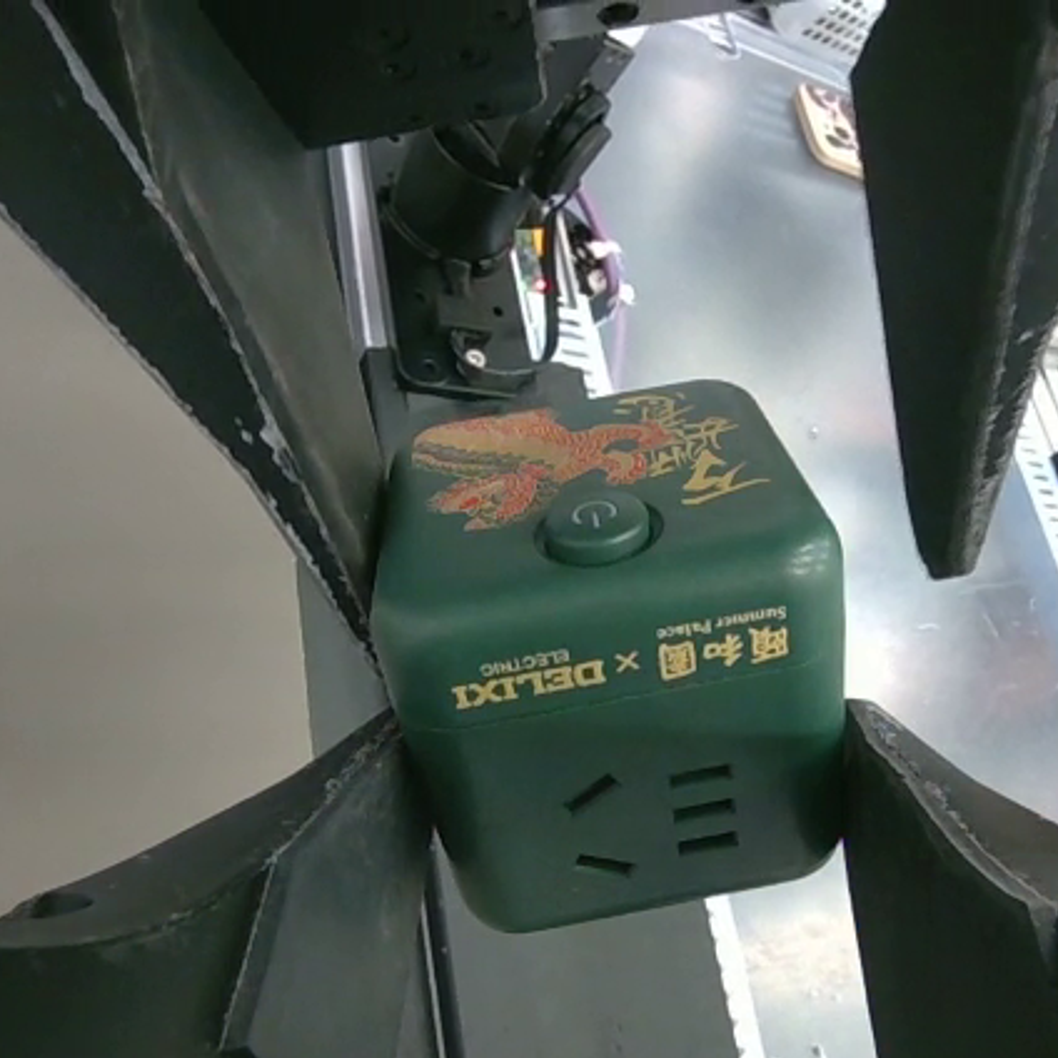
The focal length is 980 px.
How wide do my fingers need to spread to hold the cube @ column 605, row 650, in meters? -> 0.054
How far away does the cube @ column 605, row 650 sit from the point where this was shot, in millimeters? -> 112
